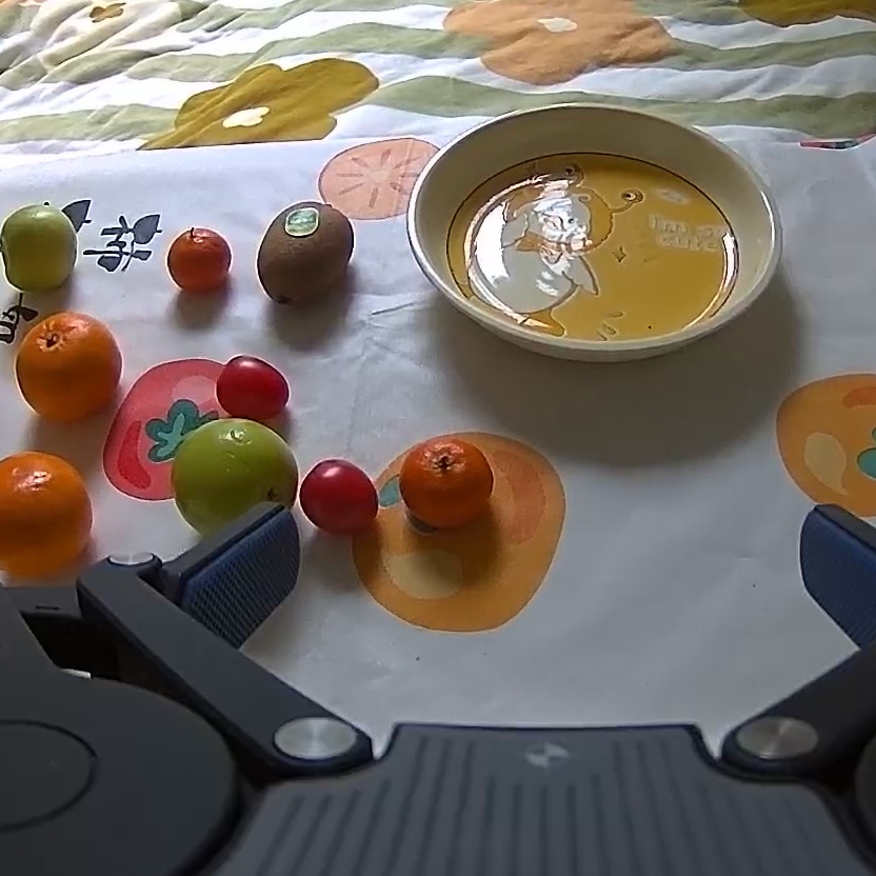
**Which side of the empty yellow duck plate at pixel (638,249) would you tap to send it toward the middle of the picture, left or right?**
Right

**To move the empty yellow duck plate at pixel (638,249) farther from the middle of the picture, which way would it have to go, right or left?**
Right

